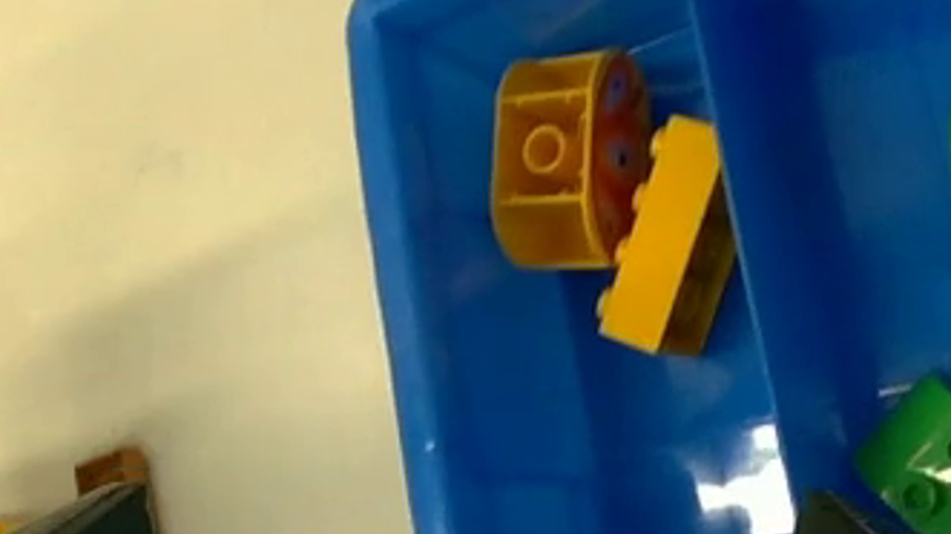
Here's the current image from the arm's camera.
Q: If the yellow lego at column 567, row 113 started tipping sideways toward the brown lego at column 127, row 463, which side of the yellow lego at column 567, row 113, left or right as the camera sees it, would need a brace?
A: left
Q: Suppose the brown lego at column 127, row 463 leans over sideways onto the yellow lego at column 567, row 113. Which side of the brown lego at column 127, row 463 should be propped, left or right, camera's view?
A: right
Q: If this picture were rotated 90 degrees clockwise, which of the yellow lego at column 567, row 113 or the brown lego at column 127, row 463 would be further left?
A: the brown lego
